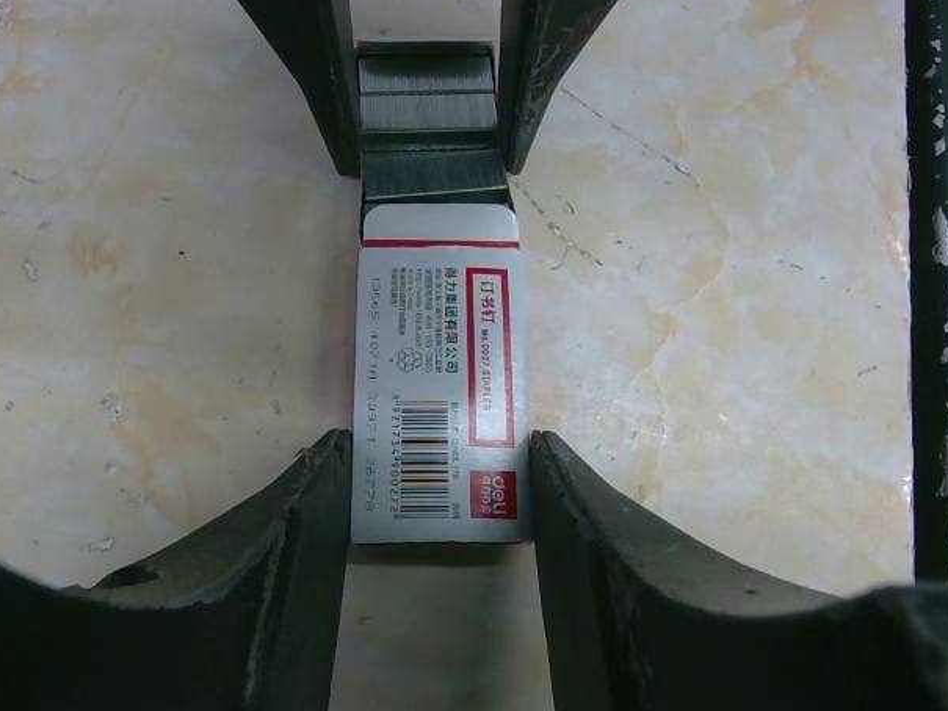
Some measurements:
Query: Euclidean distance, fingertips → the small box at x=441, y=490? A rough figure will do.
Result: It measures 13 mm.
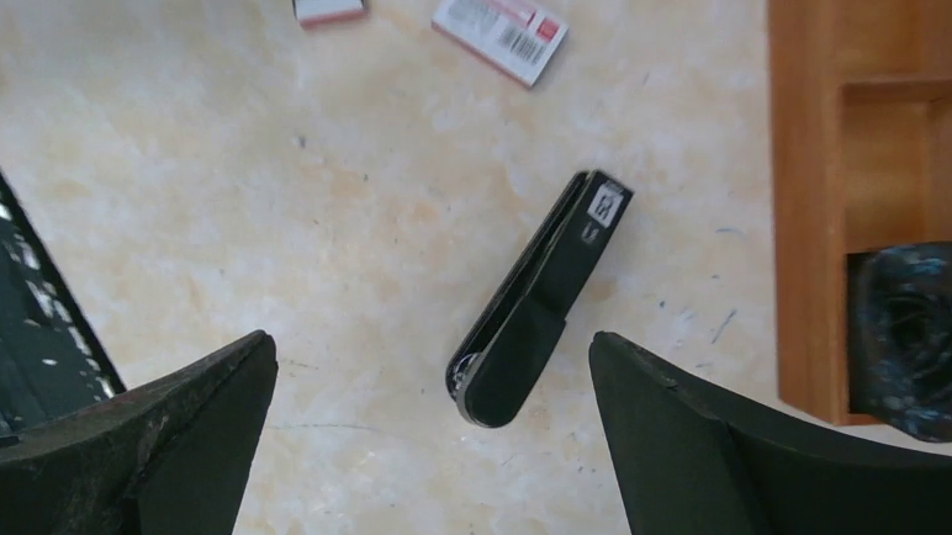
Query: Euclidean distance, fingertips → the small white-and-red box at x=490, y=17? A rough figure will do.
Result: It measures 220 mm.
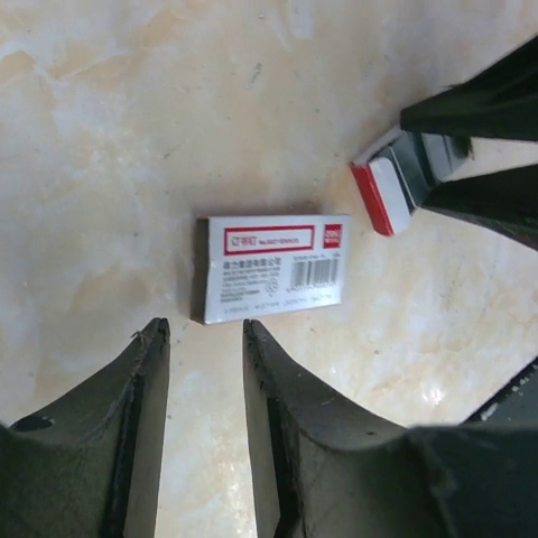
Query: Euclidean distance, fingertips → the box at x=271, y=258? A rough figure will do.
Result: It measures 49 mm.
